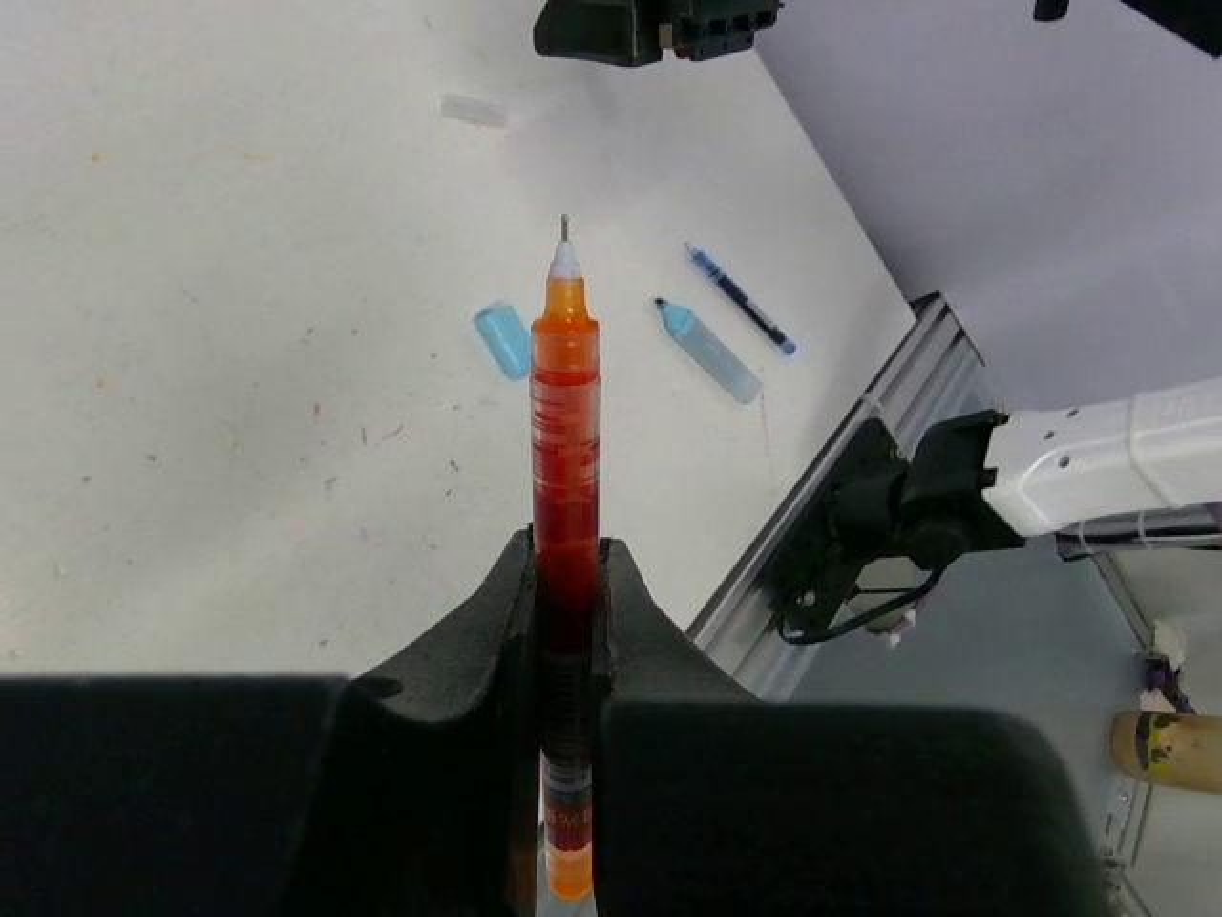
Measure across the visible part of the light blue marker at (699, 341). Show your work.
True size ≈ 10.4 cm
Edges: (656, 298), (754, 397)
Size in the image = sqrt((754 - 656)^2 + (397 - 298)^2) = 139 px
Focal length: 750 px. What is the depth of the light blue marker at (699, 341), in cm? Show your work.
Distance from the camera = focal length * true size / size in the image = 750 * 10.4 / 139 = 56.1 cm
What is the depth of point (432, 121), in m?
0.450
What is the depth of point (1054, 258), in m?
0.649
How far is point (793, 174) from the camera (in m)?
0.638
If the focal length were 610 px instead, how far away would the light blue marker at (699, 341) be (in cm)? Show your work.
Distance from the camera = focal length * true size / size in the image = 610 * 10.4 / 139 = 45.6 cm
